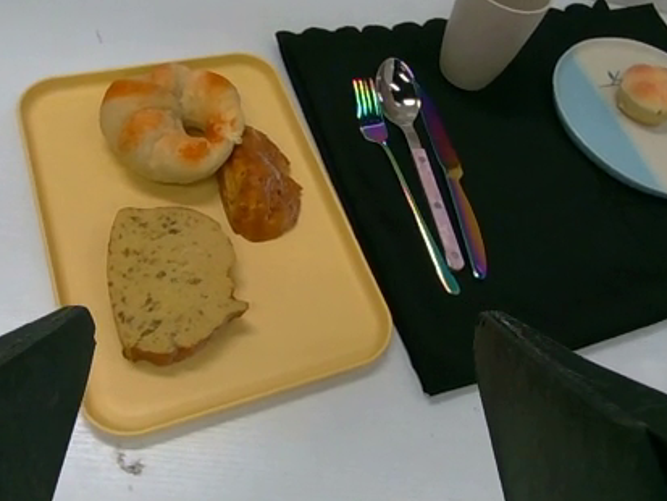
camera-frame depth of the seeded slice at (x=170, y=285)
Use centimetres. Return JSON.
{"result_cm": 41.8}

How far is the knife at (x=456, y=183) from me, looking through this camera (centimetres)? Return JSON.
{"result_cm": 53.9}

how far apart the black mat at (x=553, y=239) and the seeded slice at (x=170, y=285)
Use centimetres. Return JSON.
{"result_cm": 31.4}

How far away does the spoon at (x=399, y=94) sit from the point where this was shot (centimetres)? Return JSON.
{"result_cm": 55.8}

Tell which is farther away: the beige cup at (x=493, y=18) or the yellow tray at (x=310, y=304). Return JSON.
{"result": "beige cup"}

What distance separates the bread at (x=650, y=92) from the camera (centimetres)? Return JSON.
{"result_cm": 60.4}

